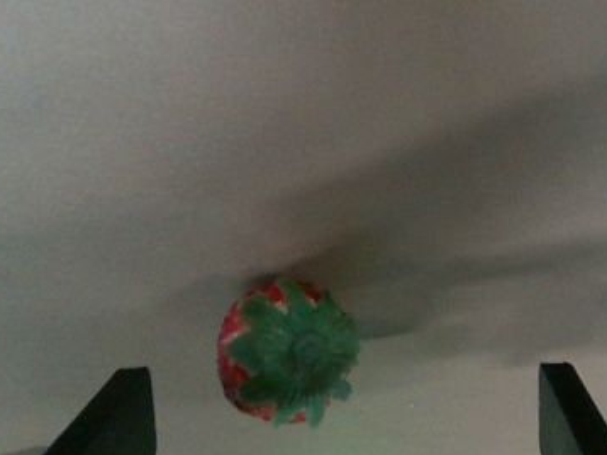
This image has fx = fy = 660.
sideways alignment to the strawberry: left by 0.013 metres
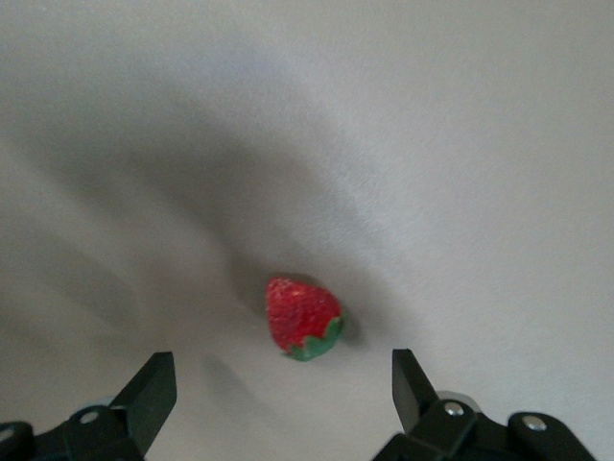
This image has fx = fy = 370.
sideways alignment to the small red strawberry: right by 0.008 metres
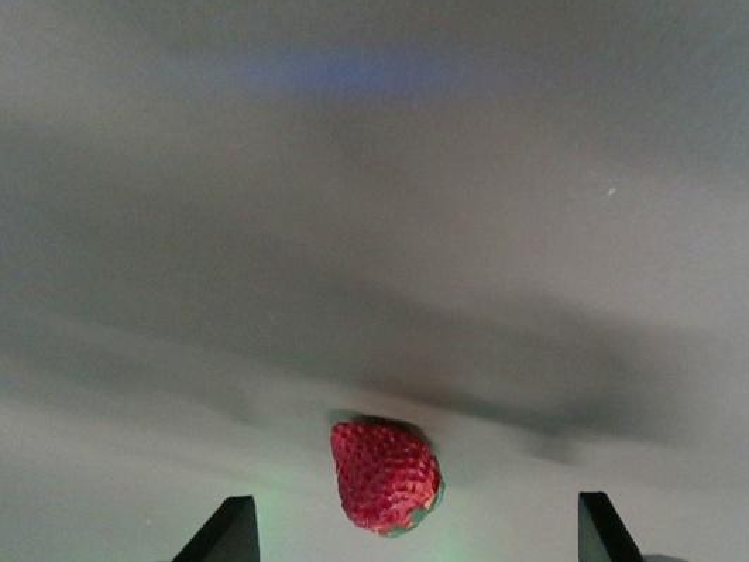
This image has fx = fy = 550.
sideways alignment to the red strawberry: left by 0.009 metres
